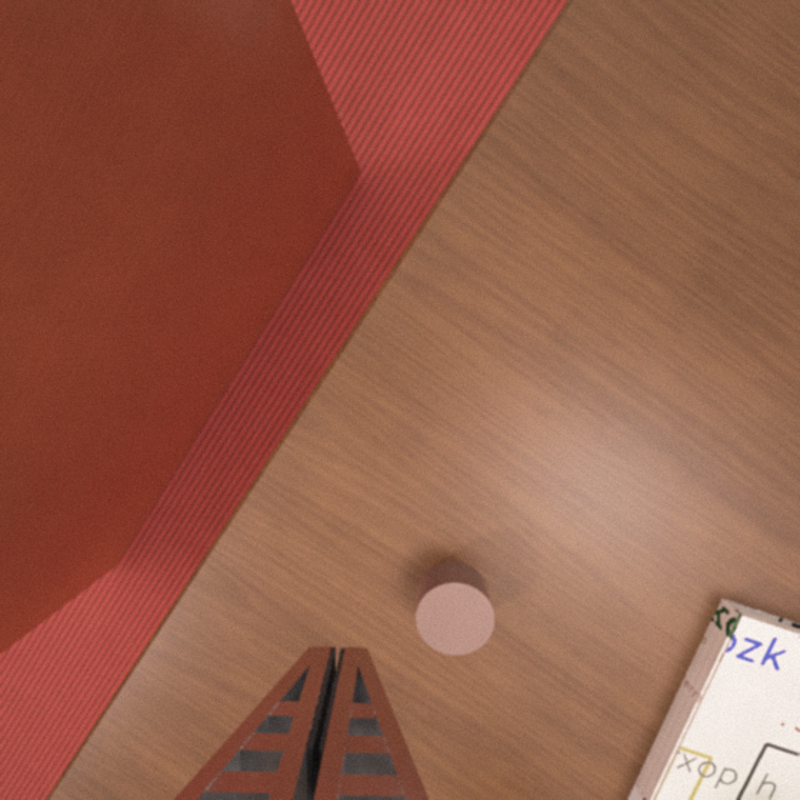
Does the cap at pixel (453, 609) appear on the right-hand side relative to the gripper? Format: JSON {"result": true}
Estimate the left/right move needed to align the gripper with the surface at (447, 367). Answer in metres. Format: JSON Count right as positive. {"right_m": 0.03}
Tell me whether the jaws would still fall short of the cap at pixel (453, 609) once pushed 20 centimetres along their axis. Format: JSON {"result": false}
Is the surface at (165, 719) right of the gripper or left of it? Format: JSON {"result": "left"}
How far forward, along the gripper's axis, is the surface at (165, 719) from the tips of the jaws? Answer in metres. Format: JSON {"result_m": 0.11}
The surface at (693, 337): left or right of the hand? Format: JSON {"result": "right"}
